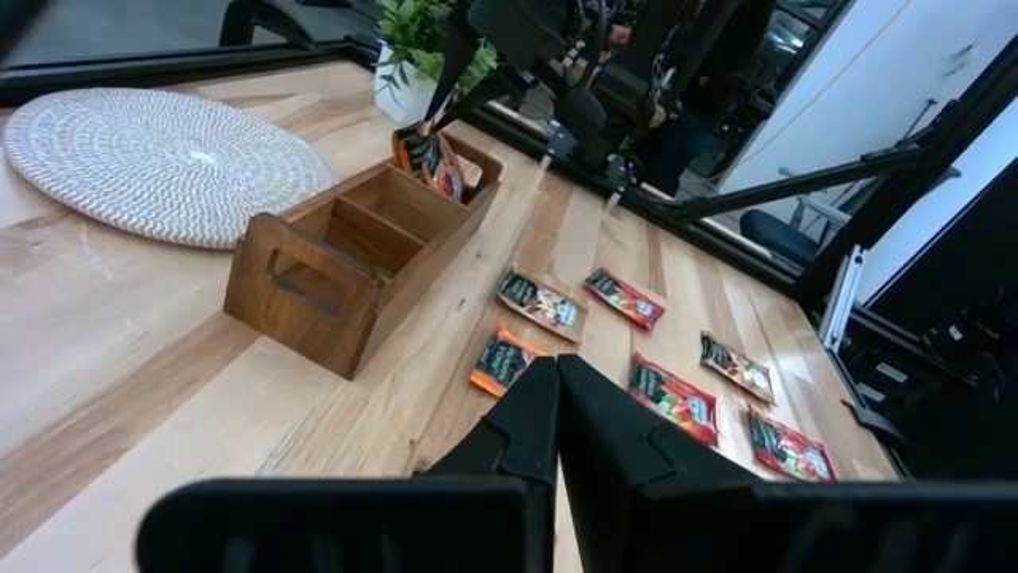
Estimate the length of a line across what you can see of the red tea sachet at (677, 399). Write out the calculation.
Physical size ≈ 7.3 cm
Endpoints: (632, 370), (714, 424)
Size in the image = sqrt((714 - 632)^2 + (424 - 370)^2) = 98 px
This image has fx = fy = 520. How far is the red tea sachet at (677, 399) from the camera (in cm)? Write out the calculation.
Distance from the camera = focal length * physical size / size in the image = 520 * 7.3 / 98 = 38.7 cm
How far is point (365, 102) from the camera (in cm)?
61.6
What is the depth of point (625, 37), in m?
0.595
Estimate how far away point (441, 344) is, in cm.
33.0
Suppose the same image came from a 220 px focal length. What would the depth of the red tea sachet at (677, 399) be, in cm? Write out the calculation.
Distance from the camera = focal length * physical size / size in the image = 220 * 7.3 / 98 = 16.4 cm
